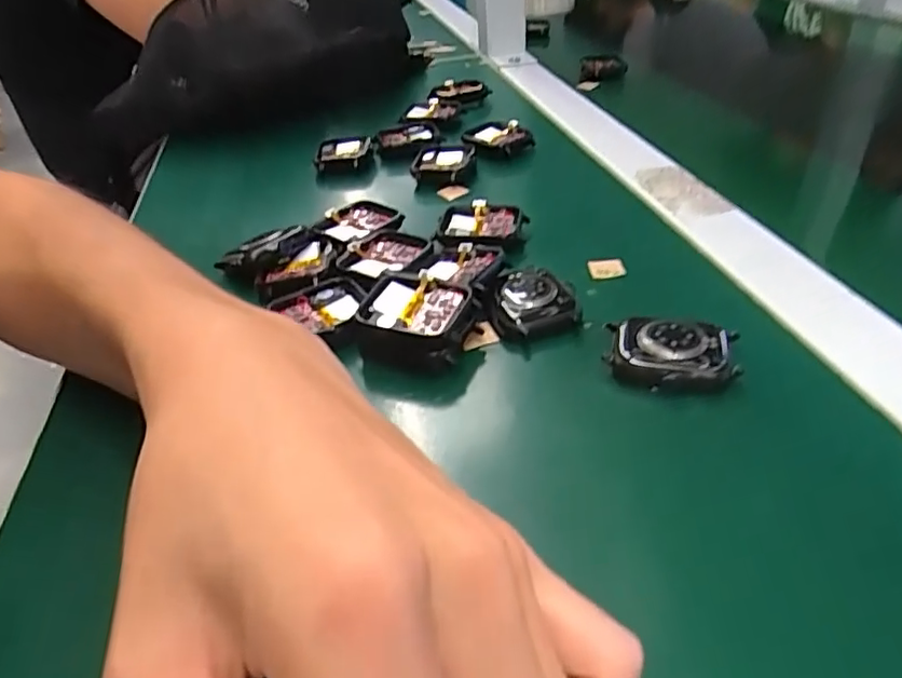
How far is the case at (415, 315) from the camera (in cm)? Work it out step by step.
Edges: (355, 321), (476, 321)
Physical size: about 5.0 cm
Size in pixels = 476 - 355 = 121 px
Focal length: about 640 px
Depth = focal length * physical size / size in pixels = 640 * 5.0 / 121 = 26.4 cm
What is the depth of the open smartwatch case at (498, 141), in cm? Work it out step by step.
Edges: (463, 142), (532, 134)
Physical size: about 4.7 cm
Size in pixels = sqrt((532 - 463)^2 + (142 - 134)^2) = 69 px
Depth = focal length * physical size / size in pixels = 640 * 4.7 / 69 = 43.6 cm
